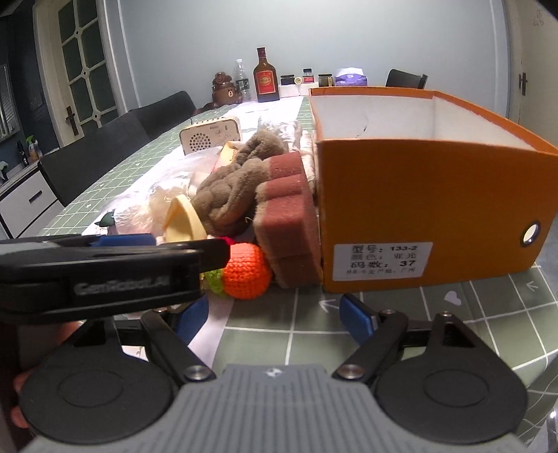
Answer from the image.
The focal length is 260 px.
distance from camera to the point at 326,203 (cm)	14.6
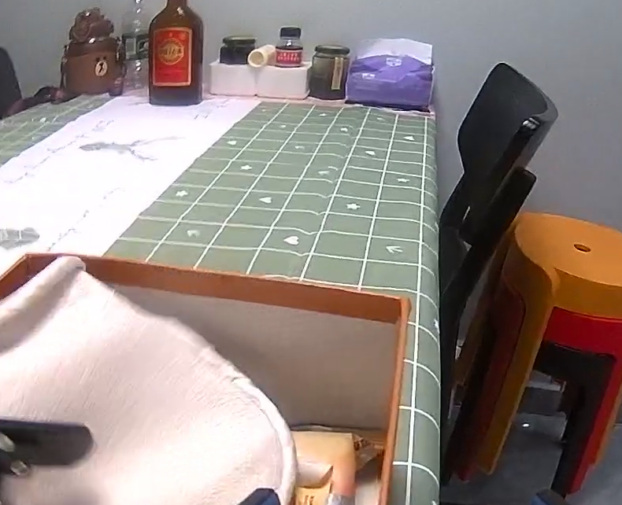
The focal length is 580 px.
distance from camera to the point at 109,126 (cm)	92.2
